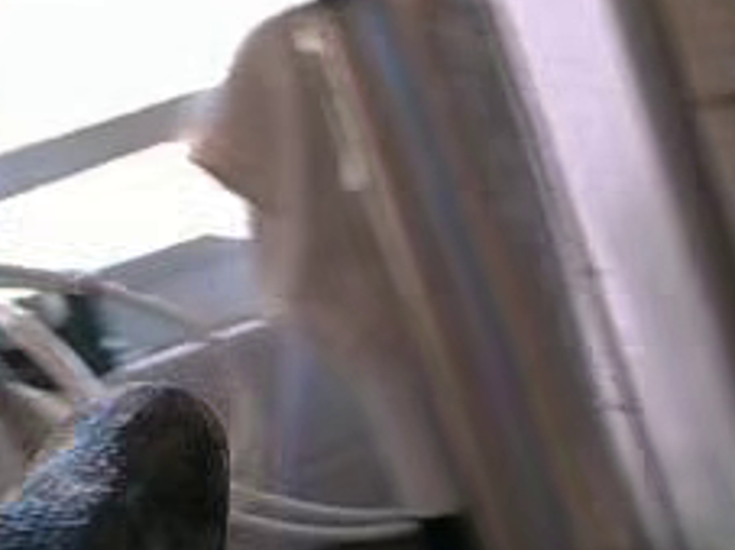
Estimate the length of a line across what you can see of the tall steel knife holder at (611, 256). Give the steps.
Actual size ≈ 10.0 cm
Endpoints: (410, 322), (721, 221)
Apparent size = √((721 - 410)² + (322 - 221)²) = 327 px
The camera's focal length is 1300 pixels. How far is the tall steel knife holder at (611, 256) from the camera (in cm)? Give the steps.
Depth = focal length · actual size / apparent size = 1300 · 10.0 / 327 = 39.8 cm
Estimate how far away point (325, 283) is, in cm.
54.0
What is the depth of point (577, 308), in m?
0.39
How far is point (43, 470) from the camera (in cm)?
8.3
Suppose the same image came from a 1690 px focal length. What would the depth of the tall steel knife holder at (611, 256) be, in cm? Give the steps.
Depth = focal length · actual size / apparent size = 1690 · 10.0 / 327 = 51.7 cm
